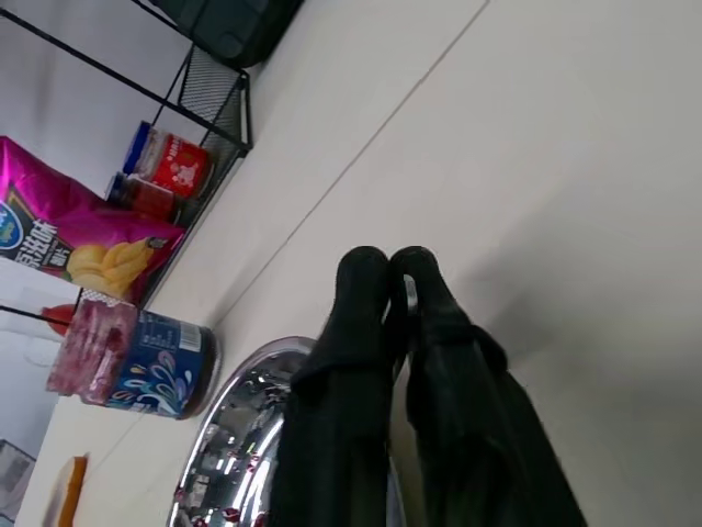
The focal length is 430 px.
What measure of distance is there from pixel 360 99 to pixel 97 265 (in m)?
0.36

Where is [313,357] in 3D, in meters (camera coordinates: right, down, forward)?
(-0.005, 0.015, 0.070)

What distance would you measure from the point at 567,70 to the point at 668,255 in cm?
7.2

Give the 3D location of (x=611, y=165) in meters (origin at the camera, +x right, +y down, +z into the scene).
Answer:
(0.069, -0.026, 0.112)

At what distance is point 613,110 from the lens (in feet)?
0.39

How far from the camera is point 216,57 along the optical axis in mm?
457

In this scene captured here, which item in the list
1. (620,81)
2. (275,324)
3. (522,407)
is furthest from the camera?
(275,324)

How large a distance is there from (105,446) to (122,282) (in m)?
0.17

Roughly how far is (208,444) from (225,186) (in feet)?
0.93

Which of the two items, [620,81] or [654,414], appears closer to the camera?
[654,414]

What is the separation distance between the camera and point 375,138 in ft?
0.72

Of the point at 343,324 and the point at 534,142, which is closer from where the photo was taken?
the point at 343,324

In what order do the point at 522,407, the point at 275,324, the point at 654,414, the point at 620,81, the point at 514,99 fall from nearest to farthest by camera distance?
the point at 522,407 < the point at 654,414 < the point at 620,81 < the point at 514,99 < the point at 275,324

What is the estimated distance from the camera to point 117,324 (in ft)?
0.81

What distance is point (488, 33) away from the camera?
176 millimetres

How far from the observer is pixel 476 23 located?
185mm

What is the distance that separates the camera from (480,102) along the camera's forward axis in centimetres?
16.4

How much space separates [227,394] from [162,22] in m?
0.49

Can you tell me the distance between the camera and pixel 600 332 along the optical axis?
0.326ft

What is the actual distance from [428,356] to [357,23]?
0.29 metres

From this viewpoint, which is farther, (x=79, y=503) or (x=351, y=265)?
(x=79, y=503)

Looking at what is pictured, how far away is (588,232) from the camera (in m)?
0.11

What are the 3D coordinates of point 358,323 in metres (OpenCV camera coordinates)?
(0.002, 0.010, 0.074)
